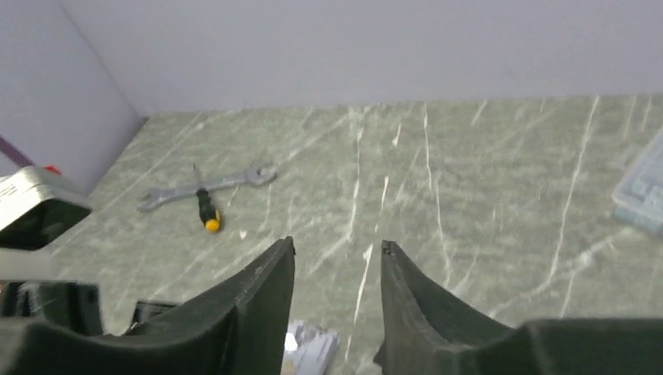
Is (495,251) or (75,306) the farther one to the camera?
(495,251)

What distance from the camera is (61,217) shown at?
24.6 centimetres

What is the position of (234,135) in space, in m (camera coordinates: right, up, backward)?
(-0.164, 0.088, -0.739)

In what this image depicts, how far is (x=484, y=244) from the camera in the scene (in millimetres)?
475

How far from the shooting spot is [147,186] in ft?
2.33

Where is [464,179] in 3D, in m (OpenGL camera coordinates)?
(0.172, 0.011, -0.546)

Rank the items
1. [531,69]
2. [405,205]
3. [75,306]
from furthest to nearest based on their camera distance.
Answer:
[531,69], [405,205], [75,306]

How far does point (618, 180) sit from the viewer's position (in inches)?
19.12

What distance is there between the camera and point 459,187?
540 mm

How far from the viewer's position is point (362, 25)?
1.997 ft

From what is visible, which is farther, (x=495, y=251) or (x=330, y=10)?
(x=330, y=10)

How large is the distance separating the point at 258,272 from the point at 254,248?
46.1cm

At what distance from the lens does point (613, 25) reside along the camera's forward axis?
0.51 metres

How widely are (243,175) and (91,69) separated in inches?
14.71

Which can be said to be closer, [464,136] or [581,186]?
[581,186]

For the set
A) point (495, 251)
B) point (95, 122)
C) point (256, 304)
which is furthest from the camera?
point (95, 122)

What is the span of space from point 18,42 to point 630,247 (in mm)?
864

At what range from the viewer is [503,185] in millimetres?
523

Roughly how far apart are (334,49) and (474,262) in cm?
37.7

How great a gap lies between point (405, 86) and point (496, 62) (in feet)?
0.45

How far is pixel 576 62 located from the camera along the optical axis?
56.2 cm

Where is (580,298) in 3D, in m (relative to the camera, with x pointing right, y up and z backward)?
(0.246, -0.109, -0.407)

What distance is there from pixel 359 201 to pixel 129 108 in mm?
559
